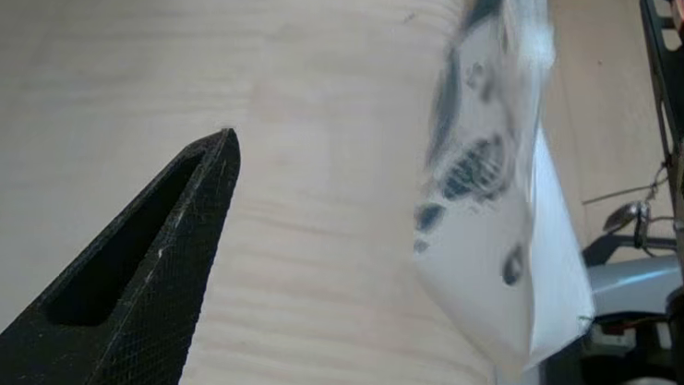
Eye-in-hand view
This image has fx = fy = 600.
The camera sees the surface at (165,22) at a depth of 38.7 centimeters.
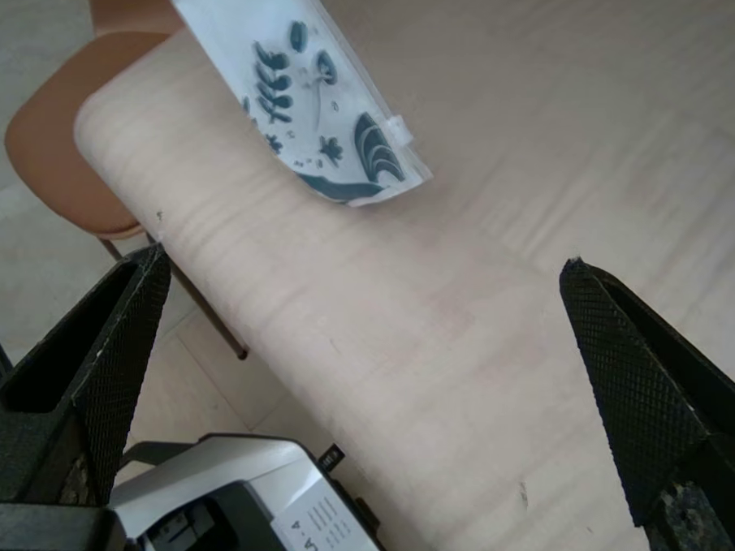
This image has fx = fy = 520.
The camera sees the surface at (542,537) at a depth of 22.2 centimeters.
